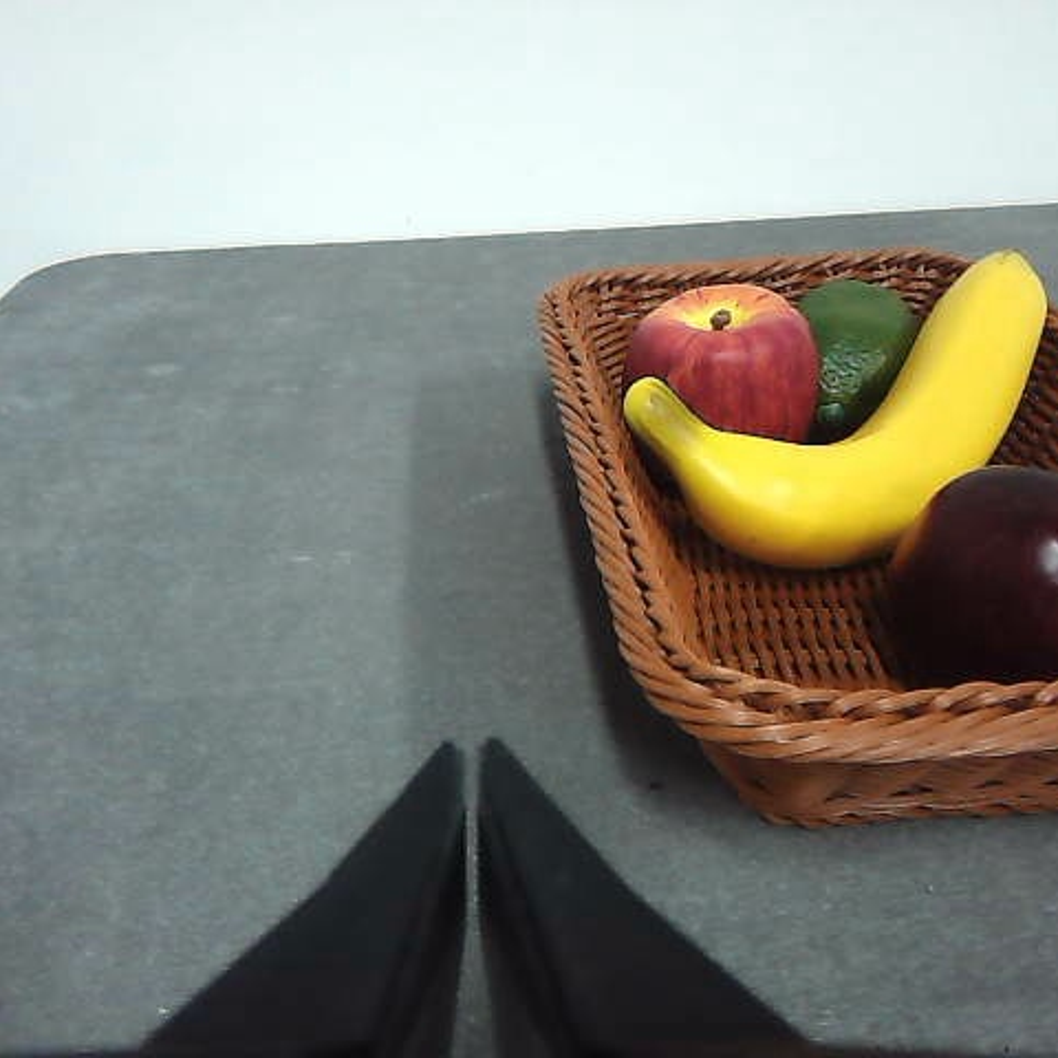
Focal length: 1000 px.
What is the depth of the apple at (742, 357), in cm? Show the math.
True size ≈ 6.5 cm
Edge pixels: (632, 336), (818, 373)
Apparent size = sqrt((818 - 632)^2 + (373 - 336)^2) = 190 px
Depth = focal length * true size / apparent size = 1000 * 6.5 / 190 = 34.2 cm
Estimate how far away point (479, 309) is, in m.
0.583
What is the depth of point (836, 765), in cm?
22.5
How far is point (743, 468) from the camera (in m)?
0.301
